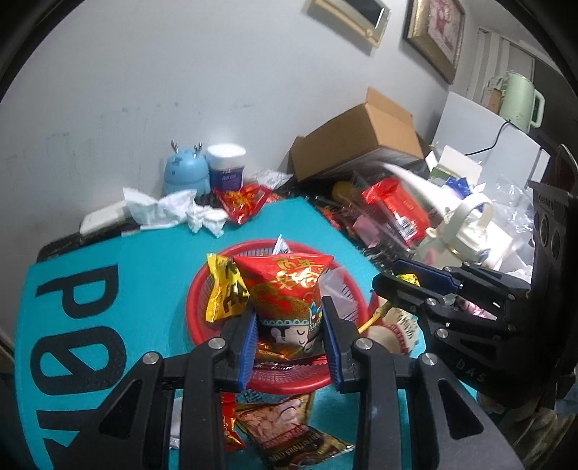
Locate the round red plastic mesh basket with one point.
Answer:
[202,289]

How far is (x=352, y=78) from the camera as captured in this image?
44.1 centimetres

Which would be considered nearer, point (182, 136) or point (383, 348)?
point (383, 348)

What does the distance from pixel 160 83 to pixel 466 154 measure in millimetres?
992

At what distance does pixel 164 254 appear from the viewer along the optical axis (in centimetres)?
28.8

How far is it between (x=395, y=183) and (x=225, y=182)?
34.1cm

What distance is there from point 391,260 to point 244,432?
36.3 cm

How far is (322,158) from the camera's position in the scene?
431 millimetres

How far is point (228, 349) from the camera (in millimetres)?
75

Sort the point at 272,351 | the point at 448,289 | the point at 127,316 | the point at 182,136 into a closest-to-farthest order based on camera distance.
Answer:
the point at 272,351, the point at 448,289, the point at 127,316, the point at 182,136

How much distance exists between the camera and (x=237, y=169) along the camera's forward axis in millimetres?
390

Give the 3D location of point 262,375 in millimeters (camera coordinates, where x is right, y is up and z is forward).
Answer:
(-20, -103, 153)

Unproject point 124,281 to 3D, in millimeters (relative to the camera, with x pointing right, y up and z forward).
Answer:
(-221, -51, 239)

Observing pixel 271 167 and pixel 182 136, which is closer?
pixel 182 136

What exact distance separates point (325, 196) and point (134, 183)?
412 millimetres

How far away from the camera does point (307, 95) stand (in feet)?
1.38

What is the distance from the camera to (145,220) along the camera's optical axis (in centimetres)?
30.6

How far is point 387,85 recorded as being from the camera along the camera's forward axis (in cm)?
51.2

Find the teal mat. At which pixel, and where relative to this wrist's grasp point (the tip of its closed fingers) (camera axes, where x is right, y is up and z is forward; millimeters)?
(145,260), offset (-205, 11, 141)
